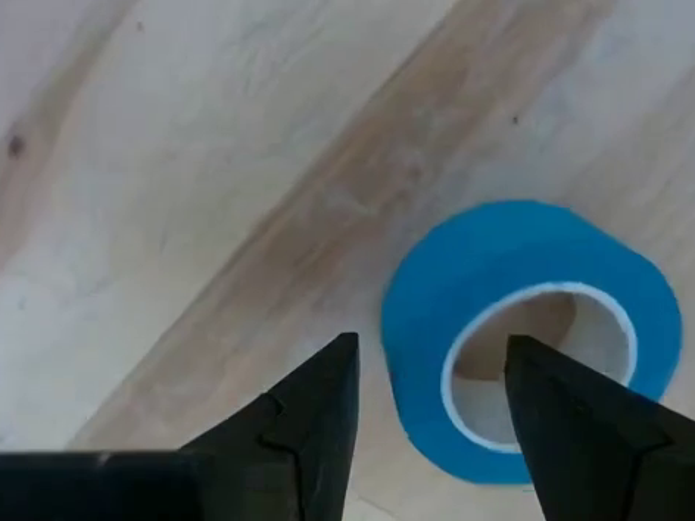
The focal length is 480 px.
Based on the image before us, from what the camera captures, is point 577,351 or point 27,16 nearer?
point 27,16

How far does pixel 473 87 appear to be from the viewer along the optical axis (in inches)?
4.01

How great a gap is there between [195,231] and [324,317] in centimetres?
3.7

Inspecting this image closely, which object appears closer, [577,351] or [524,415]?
[524,415]

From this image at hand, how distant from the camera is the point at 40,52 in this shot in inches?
3.82

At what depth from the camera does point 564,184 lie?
111 millimetres

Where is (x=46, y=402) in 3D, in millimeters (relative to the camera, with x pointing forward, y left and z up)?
(128, 78, -37)

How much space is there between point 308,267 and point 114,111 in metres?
0.052

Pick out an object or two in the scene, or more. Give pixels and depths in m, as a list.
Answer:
- blue tape roll [555, 243]: 0.093 m

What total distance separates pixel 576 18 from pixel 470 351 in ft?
0.268

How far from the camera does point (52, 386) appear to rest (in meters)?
0.127

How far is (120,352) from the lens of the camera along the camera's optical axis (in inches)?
4.87

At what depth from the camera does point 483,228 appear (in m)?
0.104

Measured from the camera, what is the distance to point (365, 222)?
11.3 centimetres

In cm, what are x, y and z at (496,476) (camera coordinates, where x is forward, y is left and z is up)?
(11.3, -3.7, -5.3)

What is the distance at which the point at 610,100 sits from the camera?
0.104 meters

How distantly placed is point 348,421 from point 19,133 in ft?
0.291
